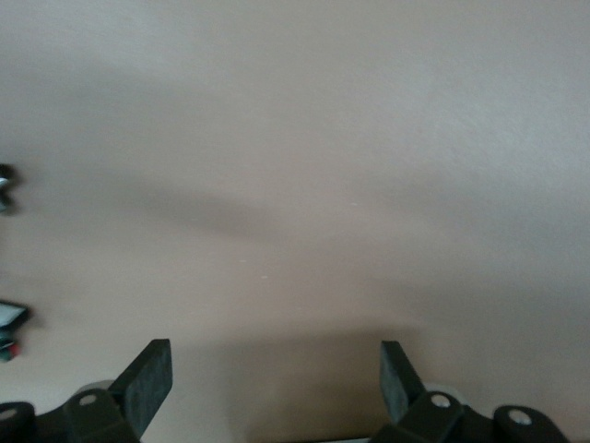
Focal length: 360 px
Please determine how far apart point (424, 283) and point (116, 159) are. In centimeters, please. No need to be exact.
~31 centimeters
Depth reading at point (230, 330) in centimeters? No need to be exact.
~36 centimeters
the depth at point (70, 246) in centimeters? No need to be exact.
~34 centimeters
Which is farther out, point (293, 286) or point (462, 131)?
Point (293, 286)
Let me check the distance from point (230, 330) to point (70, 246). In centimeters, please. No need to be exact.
~17 centimeters
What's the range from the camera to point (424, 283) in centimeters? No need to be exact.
~34 centimeters
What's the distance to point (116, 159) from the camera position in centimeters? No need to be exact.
~31 centimeters
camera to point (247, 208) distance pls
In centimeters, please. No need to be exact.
~32 centimeters
